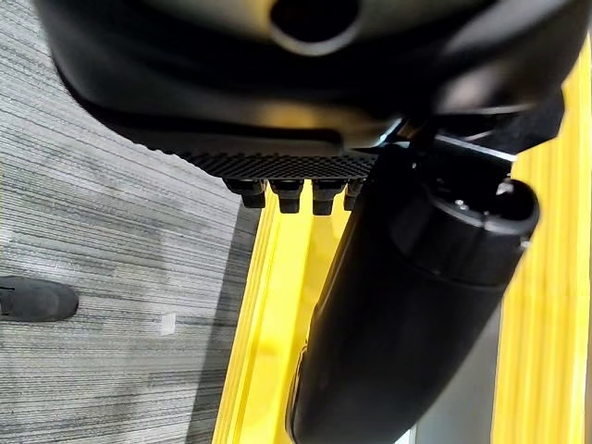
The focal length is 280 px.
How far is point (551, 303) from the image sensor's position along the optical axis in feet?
0.713

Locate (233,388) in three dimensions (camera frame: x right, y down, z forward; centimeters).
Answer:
(-13.0, 26.9, 47.5)

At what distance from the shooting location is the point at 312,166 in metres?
0.088

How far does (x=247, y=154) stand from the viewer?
0.233 ft

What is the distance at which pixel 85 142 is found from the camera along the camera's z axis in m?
0.488

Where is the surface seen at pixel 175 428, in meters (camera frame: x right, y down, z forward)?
(-0.278, 0.410, 0.575)

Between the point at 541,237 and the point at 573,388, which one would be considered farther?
the point at 541,237

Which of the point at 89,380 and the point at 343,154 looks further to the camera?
the point at 89,380

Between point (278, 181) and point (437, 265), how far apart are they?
0.390 ft

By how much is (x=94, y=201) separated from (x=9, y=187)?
0.110m

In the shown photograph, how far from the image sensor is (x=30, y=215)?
0.442 meters

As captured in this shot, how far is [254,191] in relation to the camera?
0.150m

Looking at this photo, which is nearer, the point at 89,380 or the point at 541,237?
the point at 541,237

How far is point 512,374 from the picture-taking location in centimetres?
22.5

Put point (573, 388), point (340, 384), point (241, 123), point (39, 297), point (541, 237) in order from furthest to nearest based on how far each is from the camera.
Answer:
point (39, 297) → point (541, 237) → point (573, 388) → point (340, 384) → point (241, 123)

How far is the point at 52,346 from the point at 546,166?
0.711m

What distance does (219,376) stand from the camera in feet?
2.095

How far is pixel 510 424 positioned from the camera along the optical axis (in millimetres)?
218

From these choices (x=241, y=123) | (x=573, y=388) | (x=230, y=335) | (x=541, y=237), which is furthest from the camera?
(x=230, y=335)

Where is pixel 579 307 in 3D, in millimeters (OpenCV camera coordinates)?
(202, 58, 207)

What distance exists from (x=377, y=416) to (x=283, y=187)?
0.123m

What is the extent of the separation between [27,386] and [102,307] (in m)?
0.152

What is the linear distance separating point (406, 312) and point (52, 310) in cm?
59.3
